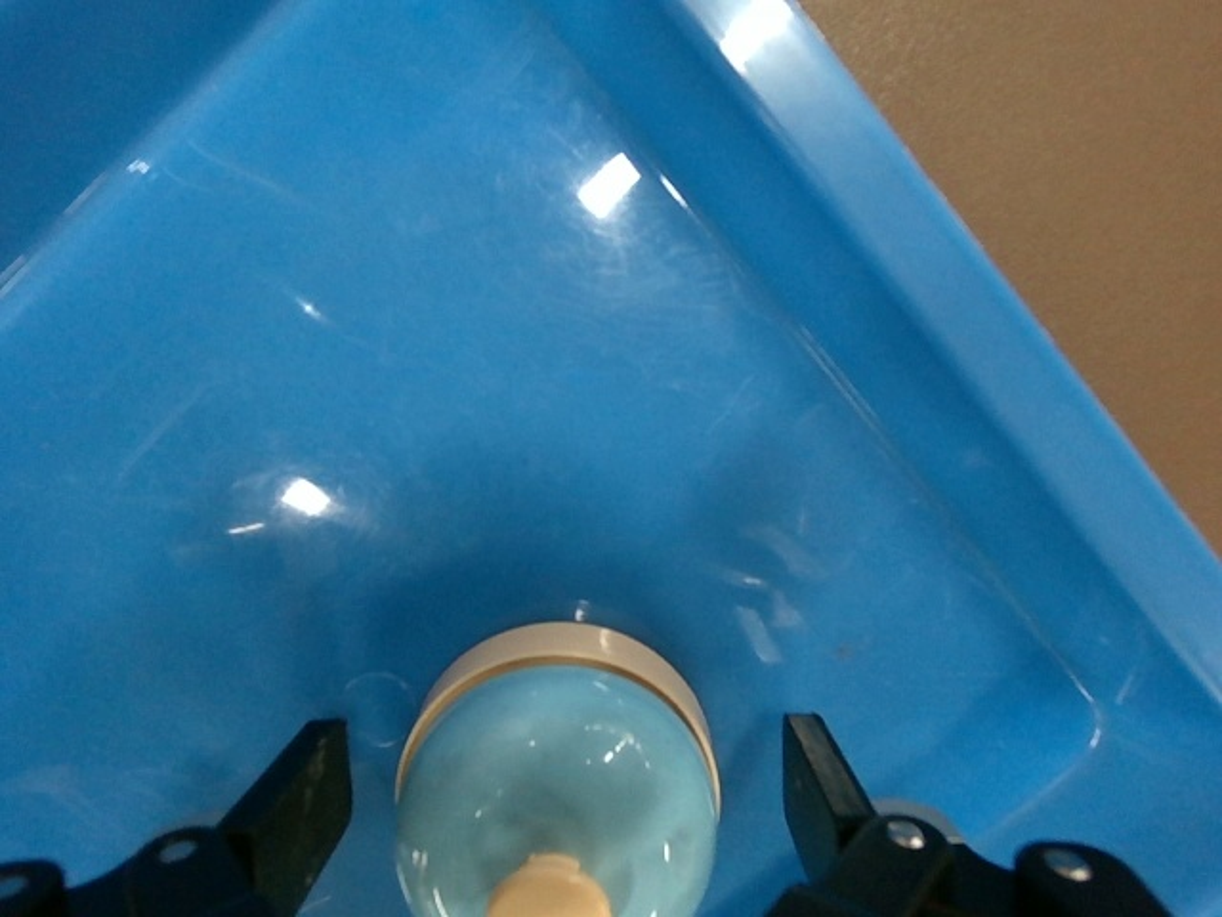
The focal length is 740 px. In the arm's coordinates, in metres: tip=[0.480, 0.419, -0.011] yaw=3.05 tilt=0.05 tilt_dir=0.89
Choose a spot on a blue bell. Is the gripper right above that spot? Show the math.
Blue bell: at (558, 774)
Going straight down, the gripper lands at: (566, 730)
Error right in the image ≈ 0.003 m
Error up in the image ≈ 0.015 m (measured parallel to the ground, though from here the point appears below the landing spot)
Image right, in the arm's axes = (cos(yaw), sin(yaw)) = (cos(3.05), sin(3.05)) = (-0.996, 0.091)
Image up, in the arm's axes = (-sin(yaw), cos(yaw)) = (-0.091, -0.996)
Move = error right · image right + error up · image up = 0.003 · (-0.996, 0.091) + 0.015 · (-0.091, -0.996) = (-0.004, -0.015) m
New position = tip + move = (0.480, 0.419) + (-0.004, -0.015) = (0.476, 0.404) m
Length of the move = √((-0.004)² + (-0.015)²) = 0.016 m
Lined up (within 0.02 m)? 0.016 < 0.02, so yes
